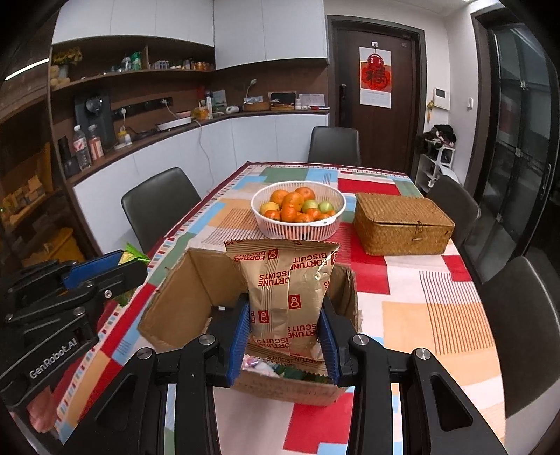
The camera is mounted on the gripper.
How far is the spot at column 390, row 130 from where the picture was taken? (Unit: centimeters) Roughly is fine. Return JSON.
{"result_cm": 189}
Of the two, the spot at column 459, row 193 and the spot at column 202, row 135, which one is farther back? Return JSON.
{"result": "spot at column 202, row 135"}
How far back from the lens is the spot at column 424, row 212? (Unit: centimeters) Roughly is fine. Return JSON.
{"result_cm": 47}
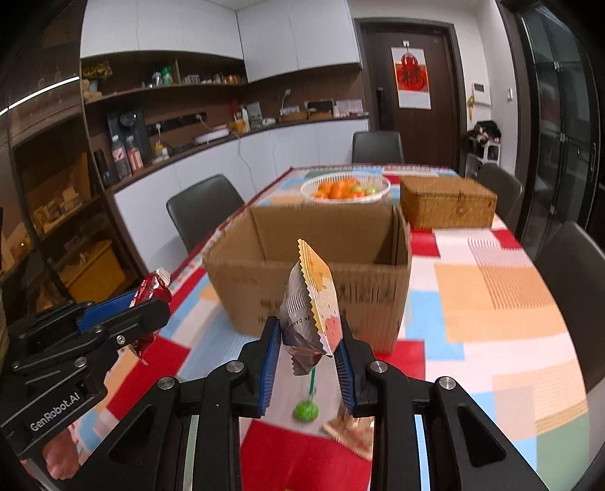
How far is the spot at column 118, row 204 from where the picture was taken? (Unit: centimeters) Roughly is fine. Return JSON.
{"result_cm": 75}
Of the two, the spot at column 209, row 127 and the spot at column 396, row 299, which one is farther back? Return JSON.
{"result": "spot at column 209, row 127"}
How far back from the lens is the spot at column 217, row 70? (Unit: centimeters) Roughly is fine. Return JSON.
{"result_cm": 154}
